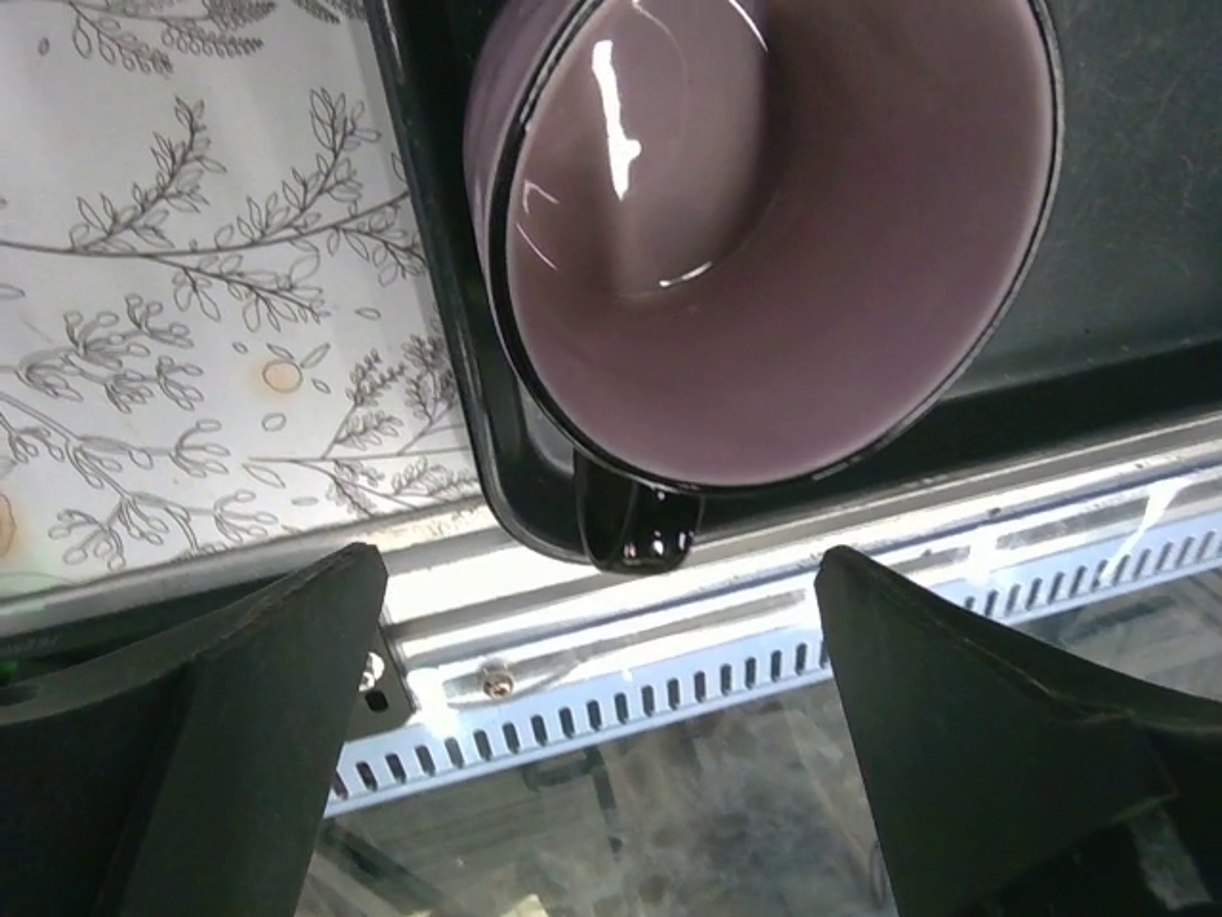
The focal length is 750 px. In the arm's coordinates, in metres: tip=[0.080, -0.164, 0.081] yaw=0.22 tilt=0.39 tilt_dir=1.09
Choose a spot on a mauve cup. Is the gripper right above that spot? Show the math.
Mauve cup: pixel (757, 214)
Spot straight below the gripper: (596, 561)
Offset right in the image ~ 0.056 m
Offset up in the image ~ 0.050 m
Image right, in the arm's axes = (cos(yaw), sin(yaw)) = (cos(0.22), sin(0.22)) = (0.976, 0.218)
Image up, in the arm's axes = (-sin(yaw), cos(yaw)) = (-0.218, 0.976)
Move = offset right * image right + offset up * image up = 0.056 * (0.976, 0.218) + 0.050 * (-0.218, 0.976) = (0.044, 0.061) m
New position = tip + move = (0.080, -0.164) + (0.044, 0.061) = (0.124, -0.103) m
Length of the move = sqrt(0.044**2 + 0.061**2) = 0.075 m
Lined up (within 0.02 m)? 0.075 >= 0.02, so no
